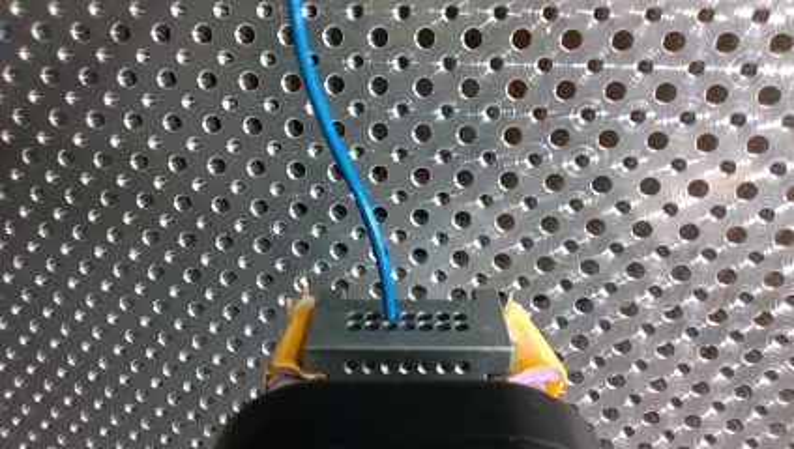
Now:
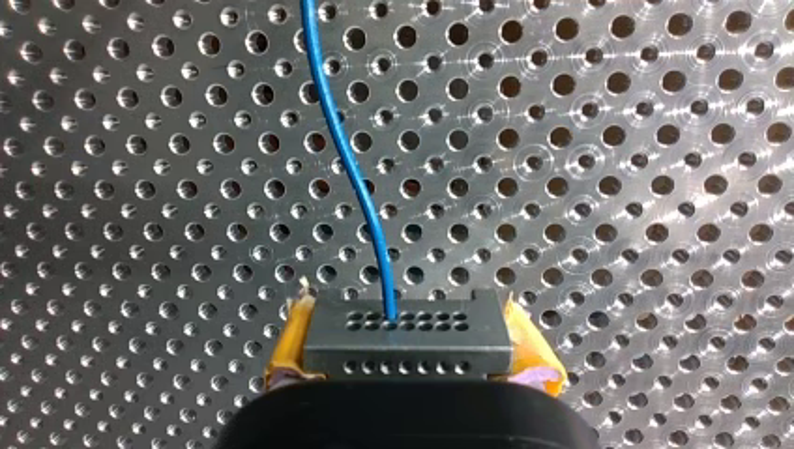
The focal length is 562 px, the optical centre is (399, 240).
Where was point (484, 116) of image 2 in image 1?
[491, 115]
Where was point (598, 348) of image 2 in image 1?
[582, 332]
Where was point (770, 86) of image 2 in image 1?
[752, 103]
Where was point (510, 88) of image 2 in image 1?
[517, 91]
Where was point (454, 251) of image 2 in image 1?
[456, 236]
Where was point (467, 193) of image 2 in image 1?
[472, 184]
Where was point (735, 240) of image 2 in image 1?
[712, 240]
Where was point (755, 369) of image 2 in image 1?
[724, 358]
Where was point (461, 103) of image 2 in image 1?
[471, 102]
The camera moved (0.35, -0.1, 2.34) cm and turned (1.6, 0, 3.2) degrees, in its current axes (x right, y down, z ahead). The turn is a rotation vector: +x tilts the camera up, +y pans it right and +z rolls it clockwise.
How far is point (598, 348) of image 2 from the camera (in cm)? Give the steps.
Same point in image 1: (582, 332)
Lens distortion: small
With the camera's turn undone = (582, 332) rotated by (-1.6, 0, -3.2) degrees = (588, 338)
Shift in x = 588 - 598 = -10 px
Pixels from centre = 588 - 399 = 189 px
Depth = (focal length * move right - pixels from centre * move ahead) / shift = (562 * 0.35 - 189 * 2.34) / (-10) = (196.7 - 442.26) / (-10) = -245.56 / (-10) = 24.6 cm
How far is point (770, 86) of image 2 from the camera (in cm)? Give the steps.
Same point in image 1: (752, 103)
Lens distortion: small
With the camera's turn undone = (752, 103) rotated by (-1.6, 0, -3.2) degrees = (742, 100)
Shift in x = 742 - 770 = -28 px
Pixels from centre = 742 - 399 = 343 px
Depth = (focal length * move right - pixels from centre * move ahead) / shift = (562 * 0.35 - 343 * 2.34) / (-28) = (196.7 - 802.62) / (-28) = -605.92 / (-28) = 21.6 cm
